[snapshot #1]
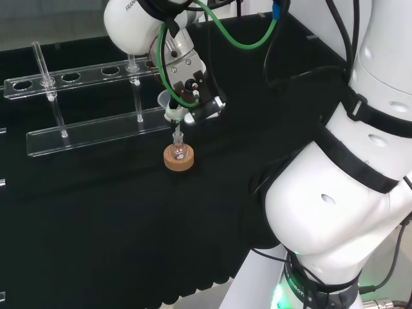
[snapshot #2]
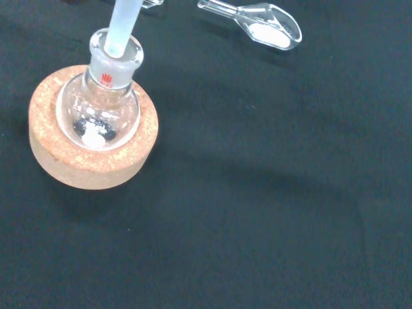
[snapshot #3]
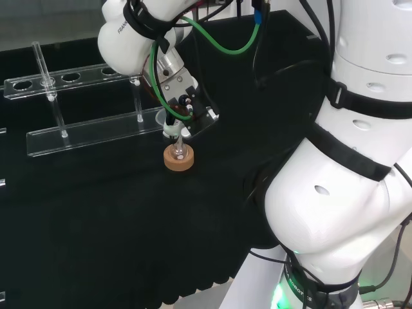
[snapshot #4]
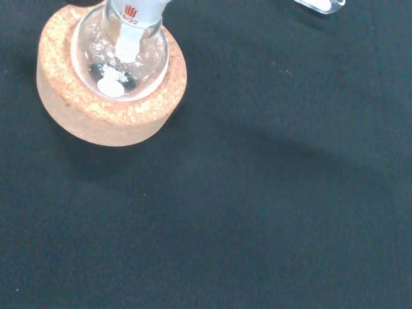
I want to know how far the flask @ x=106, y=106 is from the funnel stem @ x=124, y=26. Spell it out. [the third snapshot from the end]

fifty-nine millimetres

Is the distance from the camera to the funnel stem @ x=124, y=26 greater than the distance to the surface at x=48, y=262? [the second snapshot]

no

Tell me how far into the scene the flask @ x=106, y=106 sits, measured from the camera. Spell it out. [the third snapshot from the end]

two hundred thirty-one millimetres

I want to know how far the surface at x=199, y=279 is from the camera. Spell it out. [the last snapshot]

two hundred sixteen millimetres

